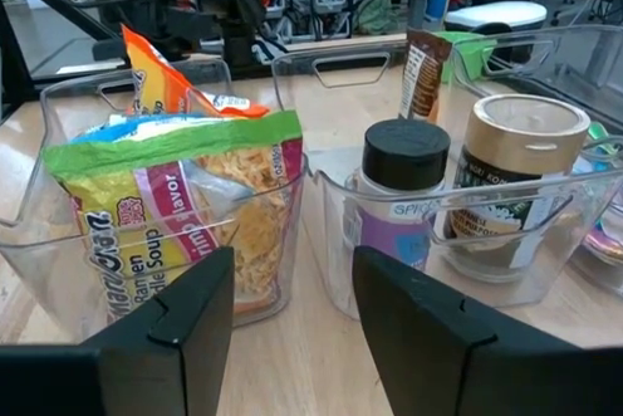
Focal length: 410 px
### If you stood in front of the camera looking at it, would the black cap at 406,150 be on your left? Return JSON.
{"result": "yes"}

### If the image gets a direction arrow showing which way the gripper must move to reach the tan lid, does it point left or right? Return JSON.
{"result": "right"}

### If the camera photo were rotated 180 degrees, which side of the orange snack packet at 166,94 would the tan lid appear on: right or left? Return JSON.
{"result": "left"}

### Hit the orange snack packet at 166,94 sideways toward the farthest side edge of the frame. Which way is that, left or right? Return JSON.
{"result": "right"}

